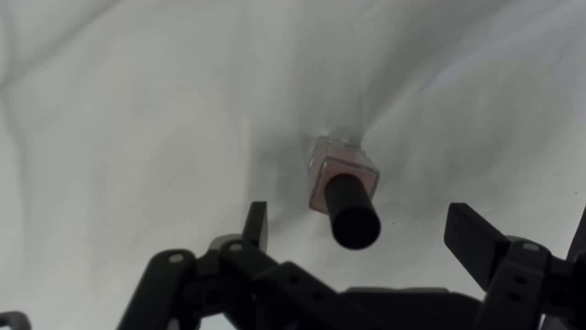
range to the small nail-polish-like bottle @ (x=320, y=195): 15.5 cm
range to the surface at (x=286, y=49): 17.6 cm
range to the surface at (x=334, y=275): 22.0 cm
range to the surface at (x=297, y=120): 18.8 cm
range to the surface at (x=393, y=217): 20.7 cm
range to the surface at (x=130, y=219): 20.5 cm
